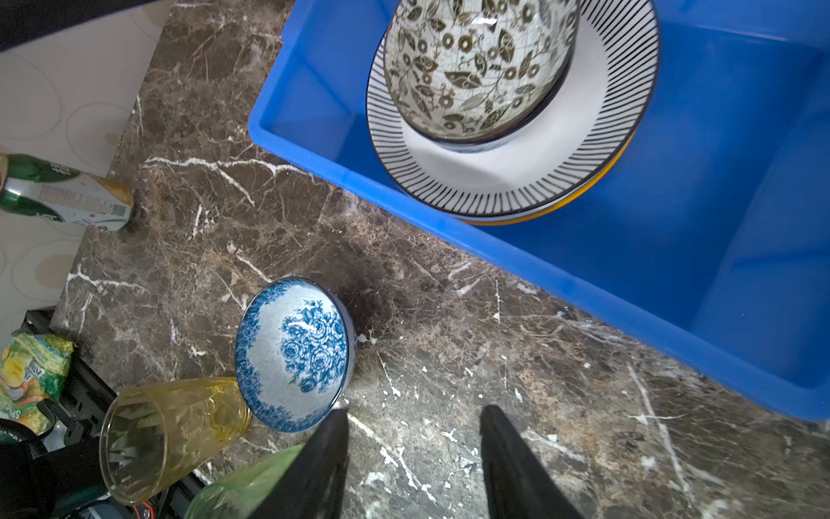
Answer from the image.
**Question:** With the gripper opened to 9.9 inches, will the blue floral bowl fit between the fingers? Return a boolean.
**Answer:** True

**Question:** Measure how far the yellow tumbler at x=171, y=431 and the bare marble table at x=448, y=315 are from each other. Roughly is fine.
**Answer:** 9 inches

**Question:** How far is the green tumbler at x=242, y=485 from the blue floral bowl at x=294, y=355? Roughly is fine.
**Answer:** 4 inches

